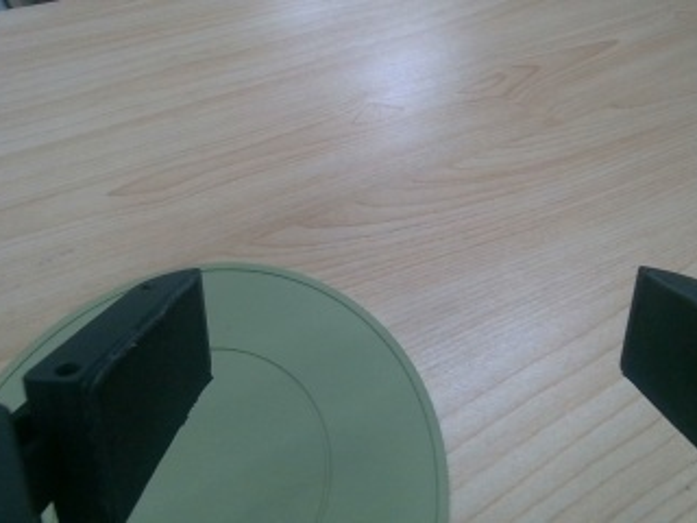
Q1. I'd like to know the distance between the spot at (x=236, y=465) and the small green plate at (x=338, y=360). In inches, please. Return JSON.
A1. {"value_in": 1.9}

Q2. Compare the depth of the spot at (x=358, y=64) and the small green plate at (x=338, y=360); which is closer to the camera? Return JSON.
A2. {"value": "small green plate at (x=338, y=360)"}

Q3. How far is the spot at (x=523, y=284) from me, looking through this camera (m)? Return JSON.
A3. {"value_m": 0.202}

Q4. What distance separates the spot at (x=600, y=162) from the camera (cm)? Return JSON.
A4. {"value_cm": 24.6}

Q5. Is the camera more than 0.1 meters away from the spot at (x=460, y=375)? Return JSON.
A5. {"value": true}

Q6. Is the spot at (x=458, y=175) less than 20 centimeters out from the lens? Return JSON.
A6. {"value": false}

